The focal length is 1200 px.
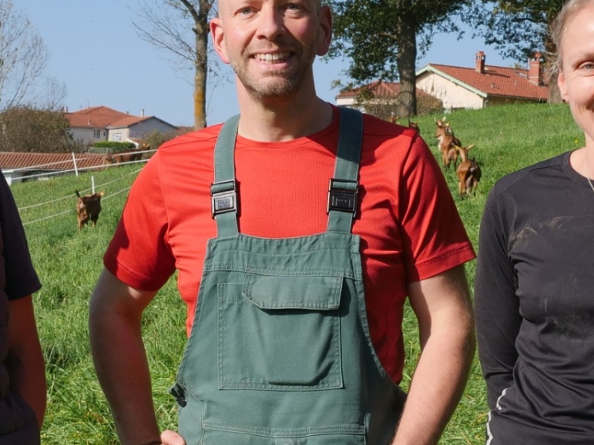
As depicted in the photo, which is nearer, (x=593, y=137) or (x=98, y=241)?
(x=593, y=137)

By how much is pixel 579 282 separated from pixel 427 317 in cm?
33

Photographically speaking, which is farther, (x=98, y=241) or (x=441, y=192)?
(x=98, y=241)

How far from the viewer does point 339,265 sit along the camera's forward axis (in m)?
2.51

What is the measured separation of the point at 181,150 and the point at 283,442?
72cm

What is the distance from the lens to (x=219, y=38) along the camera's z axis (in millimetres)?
2699

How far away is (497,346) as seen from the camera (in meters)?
2.67

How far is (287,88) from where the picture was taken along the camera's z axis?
2.59 meters

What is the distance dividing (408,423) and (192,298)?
1.80 feet

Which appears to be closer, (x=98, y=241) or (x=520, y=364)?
(x=520, y=364)

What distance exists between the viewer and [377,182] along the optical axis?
2587 millimetres

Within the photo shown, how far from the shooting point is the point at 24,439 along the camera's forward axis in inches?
100

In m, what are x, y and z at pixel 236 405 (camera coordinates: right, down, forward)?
(-0.13, 0.39, 2.50)

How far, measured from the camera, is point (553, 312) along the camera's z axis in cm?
253

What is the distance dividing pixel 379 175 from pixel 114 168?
99.4ft

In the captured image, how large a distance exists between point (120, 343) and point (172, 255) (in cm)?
25

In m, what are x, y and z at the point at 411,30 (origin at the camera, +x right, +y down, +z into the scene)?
(3.82, -6.47, 41.94)

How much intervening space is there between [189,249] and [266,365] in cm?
35

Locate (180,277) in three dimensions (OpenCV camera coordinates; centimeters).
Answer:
(-27, 13, 276)

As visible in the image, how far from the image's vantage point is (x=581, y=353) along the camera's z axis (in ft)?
8.12

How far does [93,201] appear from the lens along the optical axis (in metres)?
16.5
